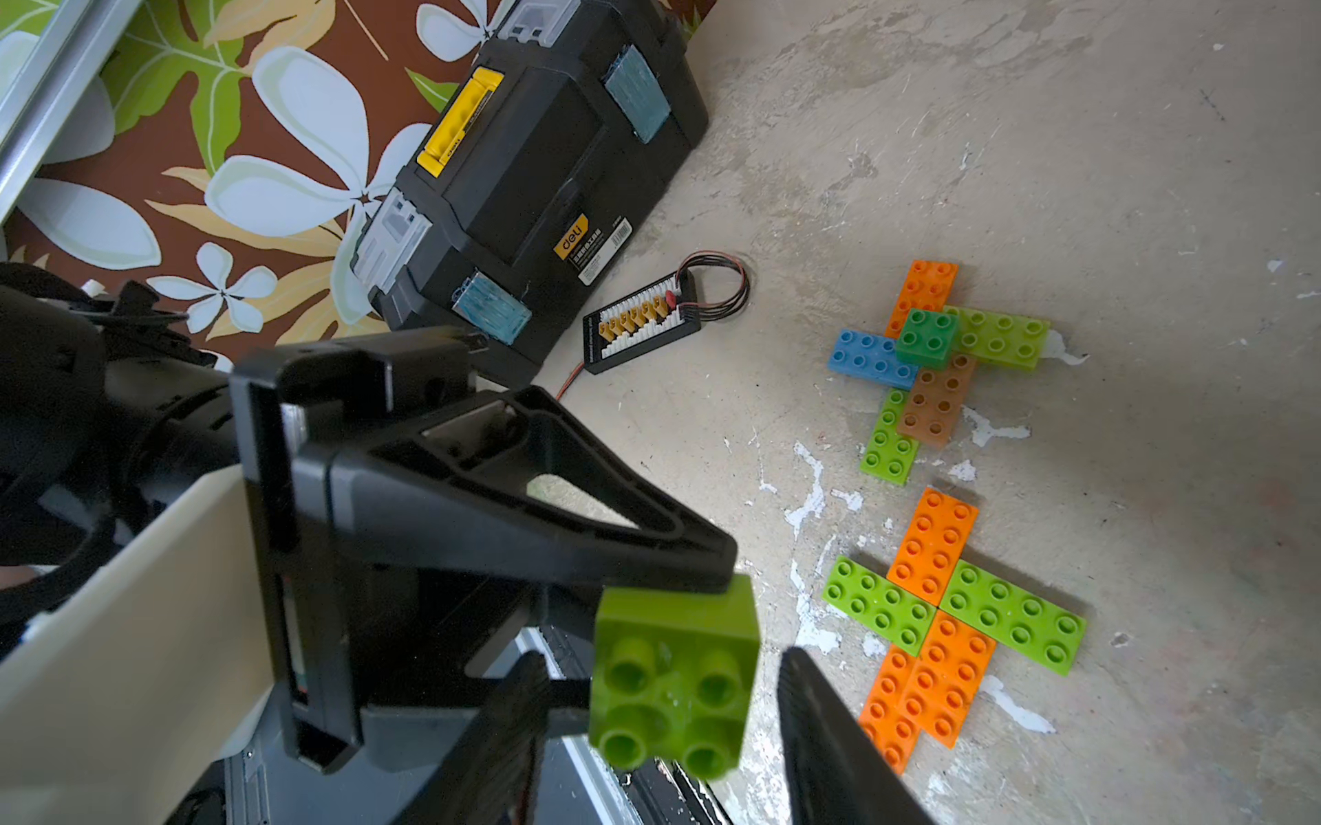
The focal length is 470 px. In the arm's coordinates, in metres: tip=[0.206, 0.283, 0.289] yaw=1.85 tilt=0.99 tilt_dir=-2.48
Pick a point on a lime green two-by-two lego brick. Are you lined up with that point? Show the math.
Lime green two-by-two lego brick: at (672, 679)
Spot straight below the gripper: (660, 675)
Offset right in the image ≈ 0.005 m
Offset up in the image ≈ 0.000 m
Image right, in the arm's axes = (cos(yaw), sin(yaw)) = (cos(1.85), sin(1.85)) = (-0.276, 0.961)
Image up, in the arm's axes = (-sin(yaw), cos(yaw)) = (-0.961, -0.276)
Move = offset right · image right + offset up · image up = 0.005 · (-0.276, 0.961) + 0.000 · (-0.961, -0.276) = (-0.001, 0.005) m
Target = tip + move = (0.206, 0.283) + (-0.001, 0.005) = (0.205, 0.288) m
Distance to move = √((-0.001)² + 0.005²) = 0.005 m
Lined up (within 0.02 m)? 0.005 < 0.02, so yes
